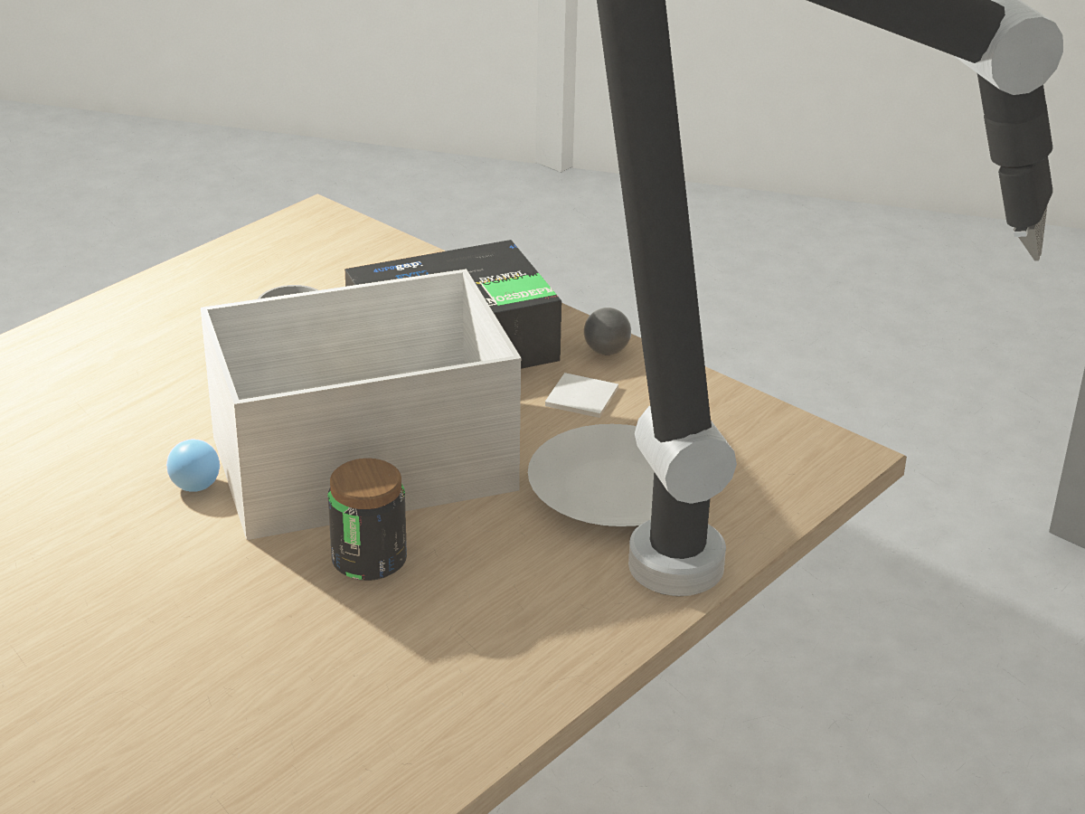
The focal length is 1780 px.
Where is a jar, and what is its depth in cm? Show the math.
Position in the image: (367, 519)
Edges: (364, 458), (370, 579)
Span in the image = sqrt((370 - 364)**2 + (579 - 458)**2) = 121 px
Physical span ~ 12.2 cm
Depth = focal length * physical span / span in the image = 1780 * 12.2 / 121 = 179.5 cm
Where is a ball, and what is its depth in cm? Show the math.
Position in the image: (193, 465)
Edges: (166, 465), (219, 465)
Span in the image = 219 - 166 = 53 px
Physical span ~ 5.5 cm
Depth = focal length * physical span / span in the image = 1780 * 5.5 / 53 = 184.7 cm
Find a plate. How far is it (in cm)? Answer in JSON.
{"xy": [595, 476], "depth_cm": 196.3}
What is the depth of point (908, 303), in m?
3.953
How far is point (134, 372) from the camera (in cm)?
213.3
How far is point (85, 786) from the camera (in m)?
1.563
